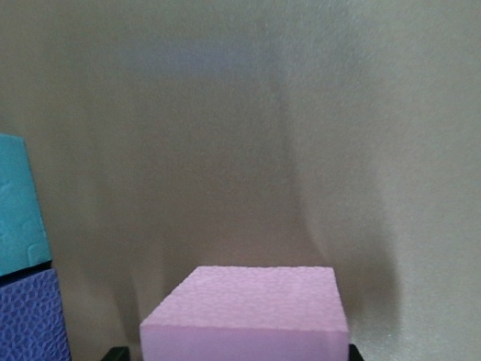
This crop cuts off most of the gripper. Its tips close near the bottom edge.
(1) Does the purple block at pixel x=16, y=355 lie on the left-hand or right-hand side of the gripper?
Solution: left
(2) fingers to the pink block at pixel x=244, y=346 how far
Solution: 66 mm
